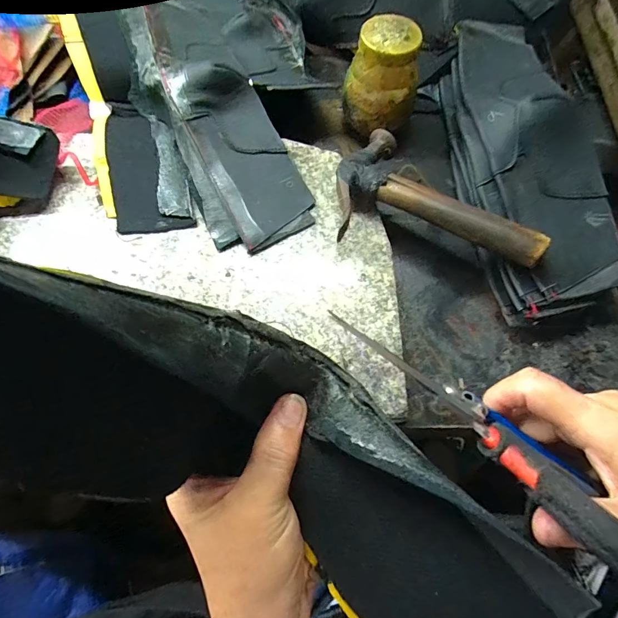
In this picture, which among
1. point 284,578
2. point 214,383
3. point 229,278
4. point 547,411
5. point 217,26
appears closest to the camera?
point 214,383

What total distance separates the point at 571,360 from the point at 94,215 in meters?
0.431

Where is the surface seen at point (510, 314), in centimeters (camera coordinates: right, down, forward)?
(16.7, 0.5, 32.4)

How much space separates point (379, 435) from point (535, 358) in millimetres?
224

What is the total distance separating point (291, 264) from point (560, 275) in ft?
0.723

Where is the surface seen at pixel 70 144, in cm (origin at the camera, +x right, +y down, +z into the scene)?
(-23.3, -16.0, 38.4)

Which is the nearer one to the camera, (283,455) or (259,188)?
(283,455)

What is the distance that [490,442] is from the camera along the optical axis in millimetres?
182

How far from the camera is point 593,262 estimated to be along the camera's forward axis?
31.5 cm

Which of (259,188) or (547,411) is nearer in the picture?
(547,411)

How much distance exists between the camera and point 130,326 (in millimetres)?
116

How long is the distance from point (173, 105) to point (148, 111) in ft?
0.197

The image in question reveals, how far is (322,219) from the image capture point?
13.98 inches

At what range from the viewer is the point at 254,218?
34.0cm

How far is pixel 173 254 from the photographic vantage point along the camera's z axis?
33.5cm

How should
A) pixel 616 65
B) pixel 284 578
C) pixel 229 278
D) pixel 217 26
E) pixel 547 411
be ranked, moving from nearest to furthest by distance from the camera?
pixel 284 578 → pixel 547 411 → pixel 229 278 → pixel 217 26 → pixel 616 65

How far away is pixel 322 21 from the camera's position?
1.475ft

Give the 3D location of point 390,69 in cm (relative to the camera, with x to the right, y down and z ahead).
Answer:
(7.3, -21.4, 35.2)

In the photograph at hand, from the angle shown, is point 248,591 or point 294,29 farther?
point 294,29

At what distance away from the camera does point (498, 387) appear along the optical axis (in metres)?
0.218

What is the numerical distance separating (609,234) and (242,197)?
310mm

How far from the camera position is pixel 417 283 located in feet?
1.152

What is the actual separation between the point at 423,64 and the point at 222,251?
1.050 ft
